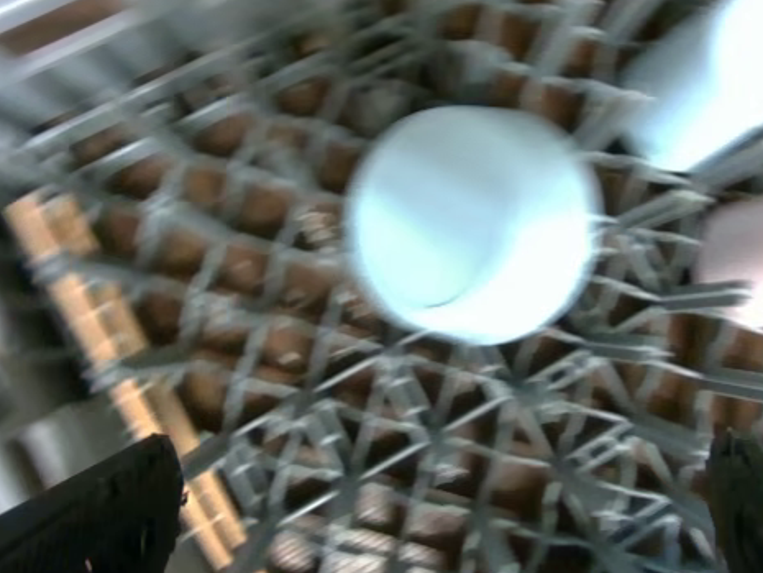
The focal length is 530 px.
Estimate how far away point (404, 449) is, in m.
0.304
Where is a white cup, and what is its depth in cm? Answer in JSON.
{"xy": [475, 204], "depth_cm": 21.8}
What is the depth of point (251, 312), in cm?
31.2
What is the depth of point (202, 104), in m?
0.315
